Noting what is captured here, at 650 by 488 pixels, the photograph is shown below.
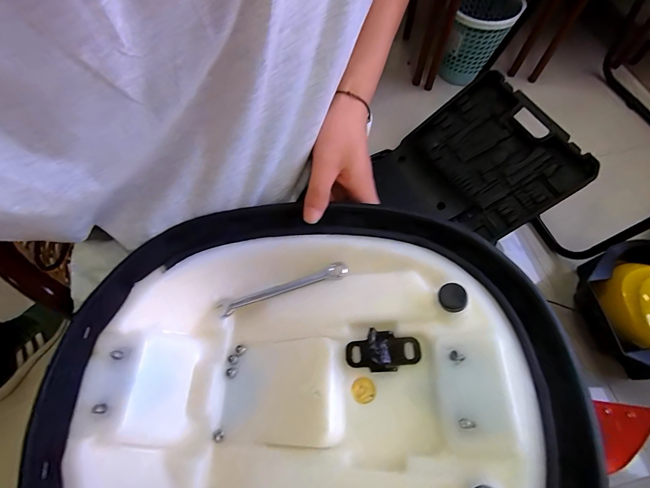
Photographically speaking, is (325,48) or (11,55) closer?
(11,55)

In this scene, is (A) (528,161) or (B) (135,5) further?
(A) (528,161)

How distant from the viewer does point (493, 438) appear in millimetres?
214

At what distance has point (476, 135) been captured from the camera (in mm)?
940

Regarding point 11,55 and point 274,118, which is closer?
point 11,55

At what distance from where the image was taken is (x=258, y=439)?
277 mm

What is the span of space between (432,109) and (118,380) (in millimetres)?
1314

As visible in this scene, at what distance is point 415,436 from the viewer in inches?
9.42

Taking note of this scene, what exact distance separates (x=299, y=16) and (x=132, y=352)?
0.940ft

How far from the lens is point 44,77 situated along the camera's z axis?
0.17m

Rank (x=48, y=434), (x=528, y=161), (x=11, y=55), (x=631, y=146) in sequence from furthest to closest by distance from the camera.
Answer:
(x=631, y=146), (x=528, y=161), (x=48, y=434), (x=11, y=55)

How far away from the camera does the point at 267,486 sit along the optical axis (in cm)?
25.5

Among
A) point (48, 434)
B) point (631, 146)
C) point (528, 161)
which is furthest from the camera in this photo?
point (631, 146)

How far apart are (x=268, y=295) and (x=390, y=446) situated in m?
0.17

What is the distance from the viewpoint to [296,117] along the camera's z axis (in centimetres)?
26.3

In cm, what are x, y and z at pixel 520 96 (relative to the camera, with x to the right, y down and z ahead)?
(51.2, -38.8, 86.0)

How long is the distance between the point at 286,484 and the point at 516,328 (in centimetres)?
21.7

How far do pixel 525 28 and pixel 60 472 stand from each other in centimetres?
158.5

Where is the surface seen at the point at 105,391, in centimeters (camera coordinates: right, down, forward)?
(-17.7, 11.9, 26.3)

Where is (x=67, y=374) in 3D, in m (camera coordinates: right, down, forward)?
(-0.202, 0.102, 0.255)

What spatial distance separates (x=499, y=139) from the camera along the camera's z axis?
2.952ft

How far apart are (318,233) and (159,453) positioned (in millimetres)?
229

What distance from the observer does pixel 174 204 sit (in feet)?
0.93
